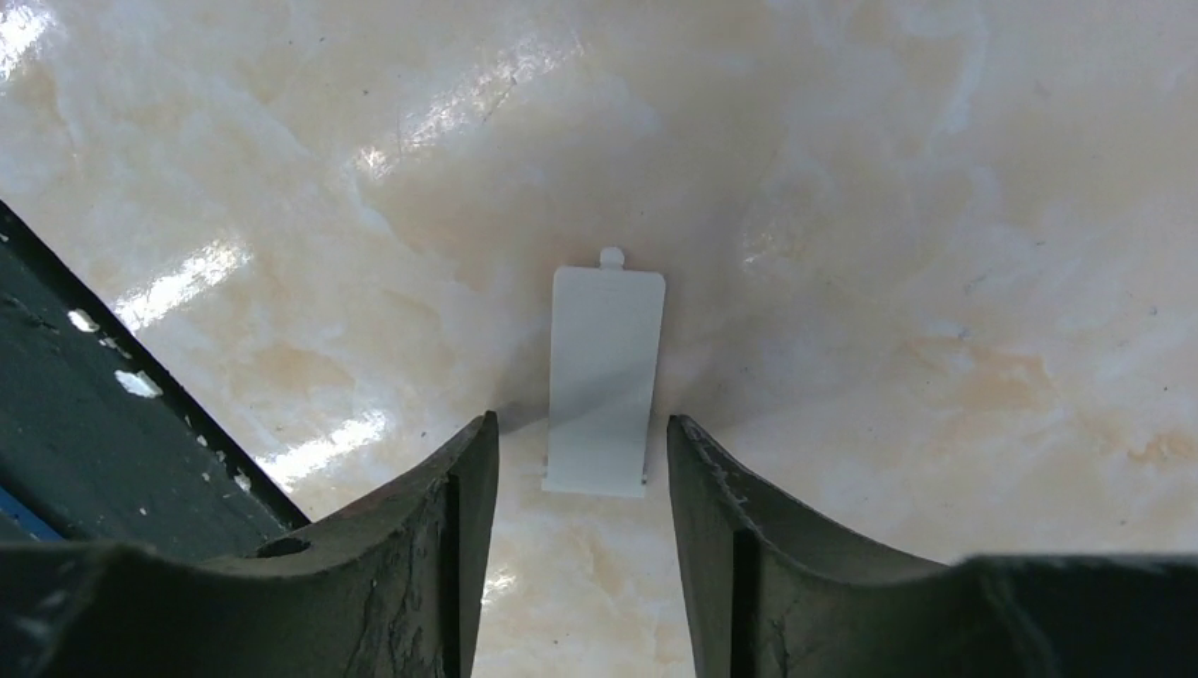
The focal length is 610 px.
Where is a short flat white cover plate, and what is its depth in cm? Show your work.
Pixel: (603, 375)
Endpoints: (550, 367), (656, 375)
Span in the image = sqrt((656 - 550)^2 + (375 - 367)^2) = 106 px
Actual span ≈ 2.5 cm
Depth = focal length * actual span / span in the image = 610 * 2.5 / 106 = 14.4 cm
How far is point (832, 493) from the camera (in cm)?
15.8
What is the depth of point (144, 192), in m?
0.129
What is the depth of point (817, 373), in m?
0.142
